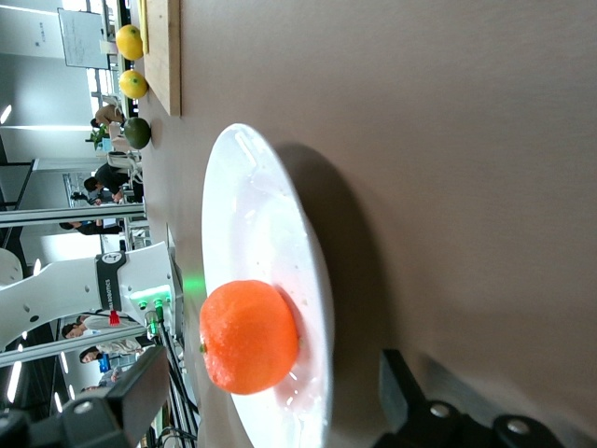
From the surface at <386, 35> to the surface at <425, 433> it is 141 mm.
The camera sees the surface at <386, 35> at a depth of 144 mm.
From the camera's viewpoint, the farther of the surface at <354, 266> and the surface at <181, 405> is the surface at <181, 405>.
